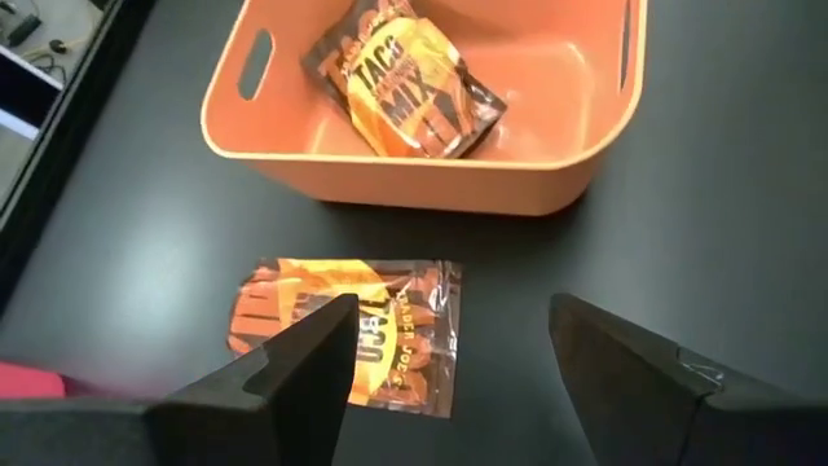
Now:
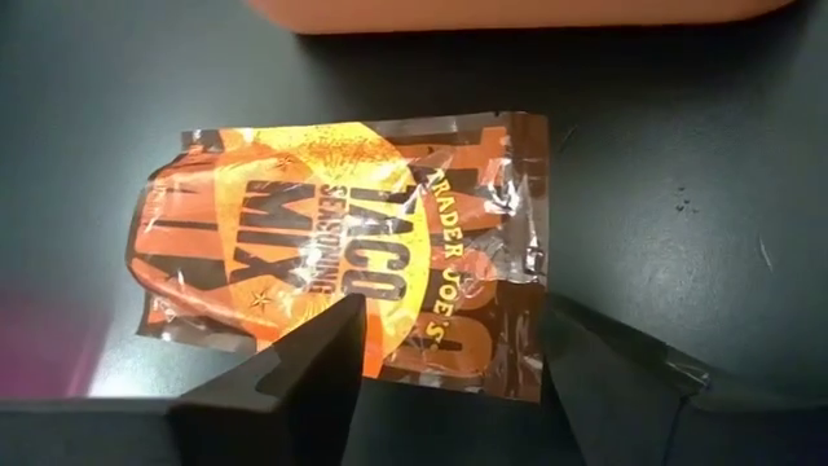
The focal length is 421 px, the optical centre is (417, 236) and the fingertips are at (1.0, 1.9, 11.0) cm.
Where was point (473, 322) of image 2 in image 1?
[417, 375]
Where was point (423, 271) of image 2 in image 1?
[392, 346]
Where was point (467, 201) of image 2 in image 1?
[417, 308]
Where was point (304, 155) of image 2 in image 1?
[328, 278]
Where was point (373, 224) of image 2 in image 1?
[365, 319]
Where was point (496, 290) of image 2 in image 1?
[430, 358]
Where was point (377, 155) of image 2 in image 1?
[368, 280]
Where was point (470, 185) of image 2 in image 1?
[419, 300]
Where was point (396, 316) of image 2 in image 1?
[377, 371]
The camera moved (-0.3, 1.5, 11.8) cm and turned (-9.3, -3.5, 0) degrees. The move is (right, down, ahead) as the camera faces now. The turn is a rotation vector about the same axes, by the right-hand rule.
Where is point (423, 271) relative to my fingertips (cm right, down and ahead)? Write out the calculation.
Match in image 1: (392, 346)
Lens distortion: small
Corrected for the turn = (392, 346) rotated by (9.3, 3.5, 0) degrees = (418, 275)
Shift in x = 418 − 423 = -5 px, too small to triangulate
Estimated depth ≈ 10.1 cm
Right of the camera = (x − centre x) × depth ÷ focal length = (423 − 417) × 10.1 ÷ 421 = 0.1 cm
Down from the camera = (y − centre y) × depth ÷ focal length = (271 − 236) × 10.1 ÷ 421 = 0.8 cm
From the fingertips = (right, down, depth) − fingertips = (0.1, 0.8, 10.1) − (1.0, 1.9, 11.0) = (-0.9, -1.1, -0.9) cm
Is that point where the fingertips would close? maybe
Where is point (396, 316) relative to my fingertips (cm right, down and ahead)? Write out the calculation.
Match in image 1: (377, 371)
Lens distortion: small, but the shift is too small to rely on once the turn is undone
Estimated depth ≈ 10.2 cm
Right of the camera = (x − centre x) × depth ÷ focal length = (396 − 417) × 10.2 ÷ 421 = -0.5 cm
Down from the camera = (y − centre y) × depth ÷ focal length = (316 − 236) × 10.2 ÷ 421 = 1.9 cm
From the fingertips = (right, down, depth) − fingertips = (-0.5, 1.9, 10.2) − (1.0, 1.9, 11.0) = (-1.5, 0.0, -0.8) cm
Is that point where the fingertips would close? yes
